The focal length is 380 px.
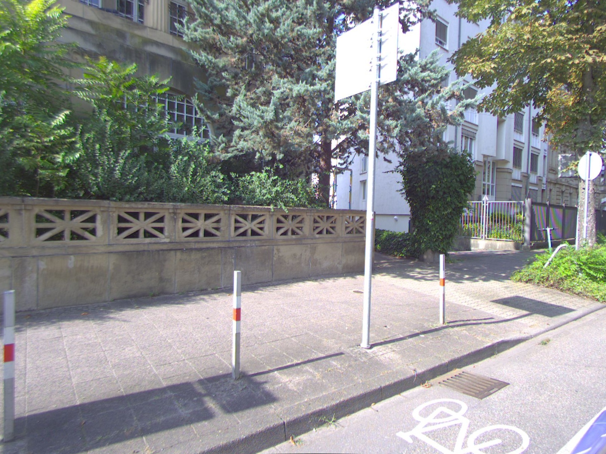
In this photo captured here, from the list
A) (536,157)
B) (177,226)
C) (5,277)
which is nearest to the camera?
(5,277)

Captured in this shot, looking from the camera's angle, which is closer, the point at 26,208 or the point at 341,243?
the point at 26,208

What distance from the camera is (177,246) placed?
19.6ft

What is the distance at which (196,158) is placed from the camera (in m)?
6.79

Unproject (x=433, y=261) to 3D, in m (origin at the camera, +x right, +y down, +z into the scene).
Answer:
(3.69, 0.94, 10.53)

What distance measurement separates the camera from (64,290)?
5.03 meters

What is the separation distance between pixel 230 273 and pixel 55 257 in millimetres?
2554

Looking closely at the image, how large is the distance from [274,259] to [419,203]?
17.4ft

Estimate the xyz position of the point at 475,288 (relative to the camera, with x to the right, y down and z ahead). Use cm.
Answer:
(349, 118, 748)

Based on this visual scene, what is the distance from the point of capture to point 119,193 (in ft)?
18.3

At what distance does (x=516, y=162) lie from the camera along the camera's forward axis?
29.1 metres

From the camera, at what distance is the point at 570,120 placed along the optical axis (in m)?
9.29

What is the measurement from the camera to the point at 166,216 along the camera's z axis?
589cm

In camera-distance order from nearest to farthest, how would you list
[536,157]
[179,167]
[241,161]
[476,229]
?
[179,167] < [241,161] < [476,229] < [536,157]

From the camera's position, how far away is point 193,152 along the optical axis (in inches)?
273

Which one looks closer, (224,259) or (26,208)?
(26,208)

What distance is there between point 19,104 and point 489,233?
17388 mm

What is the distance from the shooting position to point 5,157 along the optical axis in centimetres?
493

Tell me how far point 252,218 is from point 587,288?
691 centimetres

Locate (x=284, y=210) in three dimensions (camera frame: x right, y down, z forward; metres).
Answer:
(-0.35, -0.30, 7.27)

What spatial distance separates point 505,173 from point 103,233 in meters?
29.2

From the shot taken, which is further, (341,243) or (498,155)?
(498,155)

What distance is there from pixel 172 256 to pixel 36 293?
1.73 meters
